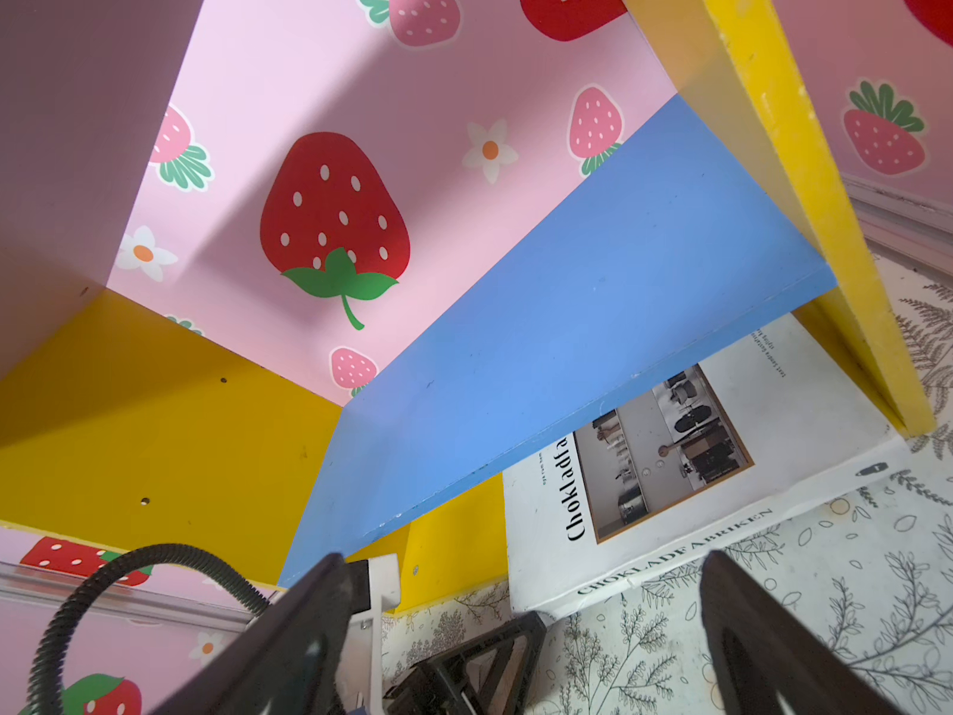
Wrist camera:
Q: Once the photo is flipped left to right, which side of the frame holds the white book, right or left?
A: left
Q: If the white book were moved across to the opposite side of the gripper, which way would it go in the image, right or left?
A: left
